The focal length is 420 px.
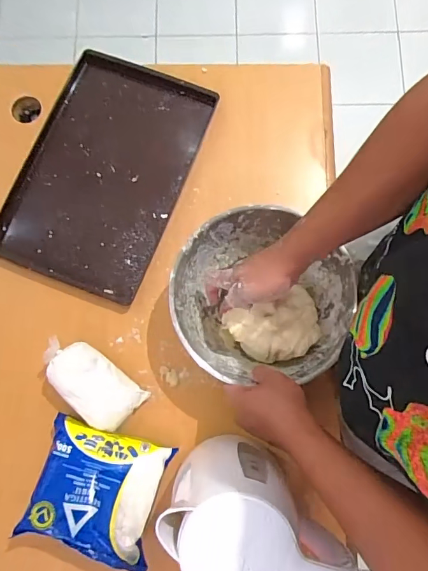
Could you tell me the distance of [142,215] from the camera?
25.54 inches

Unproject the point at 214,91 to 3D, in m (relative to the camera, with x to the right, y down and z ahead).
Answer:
(0.001, -0.307, 0.675)

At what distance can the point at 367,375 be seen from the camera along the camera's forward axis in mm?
352

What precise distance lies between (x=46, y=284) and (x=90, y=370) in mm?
161

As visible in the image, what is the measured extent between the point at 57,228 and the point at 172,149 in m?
0.218

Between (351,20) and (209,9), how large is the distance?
564 mm

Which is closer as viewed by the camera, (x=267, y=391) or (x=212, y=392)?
(x=267, y=391)

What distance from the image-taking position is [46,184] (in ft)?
2.161

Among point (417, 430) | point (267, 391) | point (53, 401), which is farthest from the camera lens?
point (53, 401)

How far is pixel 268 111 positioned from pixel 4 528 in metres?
0.732

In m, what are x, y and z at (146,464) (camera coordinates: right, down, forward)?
(-0.087, 0.233, 0.542)

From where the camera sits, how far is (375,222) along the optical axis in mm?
429

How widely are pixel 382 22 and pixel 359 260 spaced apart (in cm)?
154.9

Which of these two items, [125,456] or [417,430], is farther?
[125,456]

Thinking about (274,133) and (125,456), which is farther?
(274,133)

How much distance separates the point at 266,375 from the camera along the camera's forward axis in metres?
0.513

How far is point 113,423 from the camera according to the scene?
1.867 ft

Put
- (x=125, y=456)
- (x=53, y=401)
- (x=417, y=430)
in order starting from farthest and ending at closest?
(x=53, y=401)
(x=125, y=456)
(x=417, y=430)

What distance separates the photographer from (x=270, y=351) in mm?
548

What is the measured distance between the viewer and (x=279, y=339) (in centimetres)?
53.9

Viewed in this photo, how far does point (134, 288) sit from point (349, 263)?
0.309 metres

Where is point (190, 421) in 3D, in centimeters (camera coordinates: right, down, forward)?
(-3.3, 19.0, 58.4)

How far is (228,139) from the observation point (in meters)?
0.673
